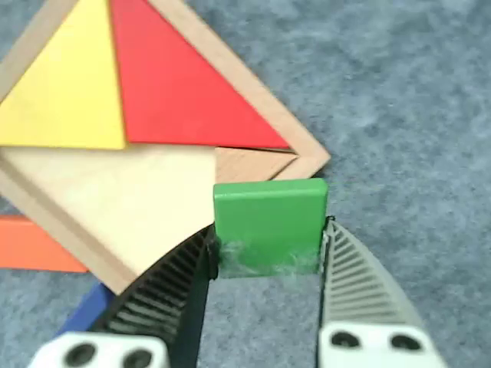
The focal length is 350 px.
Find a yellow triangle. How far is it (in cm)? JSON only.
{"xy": [64, 103], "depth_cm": 14.6}
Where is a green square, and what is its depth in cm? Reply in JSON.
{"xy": [268, 221], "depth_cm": 11.7}
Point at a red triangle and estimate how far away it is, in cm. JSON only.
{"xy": [178, 101], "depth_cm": 14.2}
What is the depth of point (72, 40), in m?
0.14
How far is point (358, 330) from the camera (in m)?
0.08
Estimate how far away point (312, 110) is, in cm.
14.9
